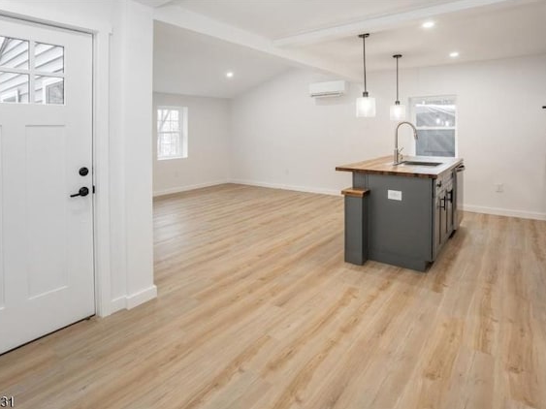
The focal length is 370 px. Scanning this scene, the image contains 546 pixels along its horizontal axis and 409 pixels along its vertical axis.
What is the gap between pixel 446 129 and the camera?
6.45m

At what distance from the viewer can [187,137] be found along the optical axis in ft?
28.3

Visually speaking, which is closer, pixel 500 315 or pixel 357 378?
pixel 357 378

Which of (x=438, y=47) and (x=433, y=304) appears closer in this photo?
(x=433, y=304)

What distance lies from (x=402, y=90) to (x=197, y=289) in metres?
5.47

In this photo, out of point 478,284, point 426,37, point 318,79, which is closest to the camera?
point 478,284

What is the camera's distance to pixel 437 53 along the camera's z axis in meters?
5.42

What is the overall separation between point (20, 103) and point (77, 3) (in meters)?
0.77

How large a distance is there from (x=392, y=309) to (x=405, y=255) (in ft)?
3.21

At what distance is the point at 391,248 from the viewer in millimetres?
3728

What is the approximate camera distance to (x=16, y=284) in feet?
7.39

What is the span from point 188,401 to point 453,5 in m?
3.80

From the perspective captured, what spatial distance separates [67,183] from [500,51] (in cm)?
584

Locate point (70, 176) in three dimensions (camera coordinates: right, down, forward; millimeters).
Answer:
(-1371, -187, 2474)

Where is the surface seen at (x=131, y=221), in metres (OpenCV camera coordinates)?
(-1.08, 0.13, 2.79)

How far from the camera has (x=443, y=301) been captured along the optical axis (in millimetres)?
2924

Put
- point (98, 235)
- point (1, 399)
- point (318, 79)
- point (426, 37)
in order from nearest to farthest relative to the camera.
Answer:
point (1, 399) < point (98, 235) < point (426, 37) < point (318, 79)

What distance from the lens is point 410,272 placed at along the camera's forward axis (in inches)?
139

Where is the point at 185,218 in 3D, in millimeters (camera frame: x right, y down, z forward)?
(-1398, 226, 5858)

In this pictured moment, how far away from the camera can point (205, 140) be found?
9.01 metres

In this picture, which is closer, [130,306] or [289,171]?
[130,306]

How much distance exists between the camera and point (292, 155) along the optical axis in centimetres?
848

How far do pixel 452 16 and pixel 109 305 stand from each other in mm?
3969
